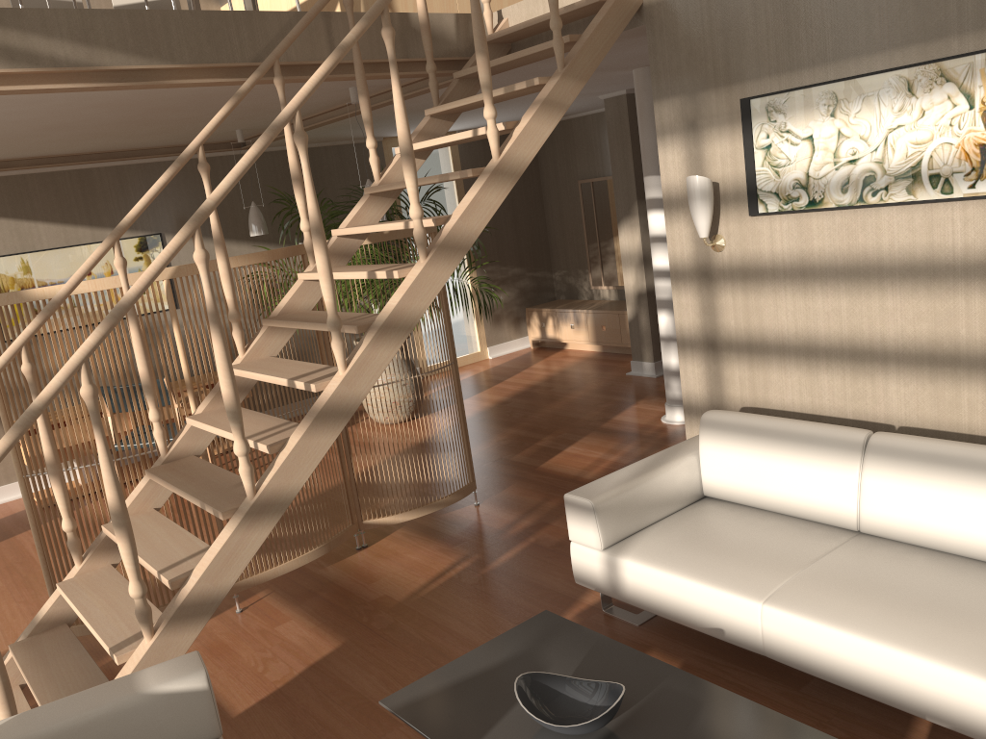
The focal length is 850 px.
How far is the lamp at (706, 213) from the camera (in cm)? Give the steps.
Edge pixels: (705, 176), (714, 251)
Actual span ≈ 32.9 cm
Apparent span = sqrt((714 - 705)^2 + (251 - 176)^2) = 76 px
Distance = focal length * actual span / apparent span = 850 * 32.9 / 76 = 368.0 cm
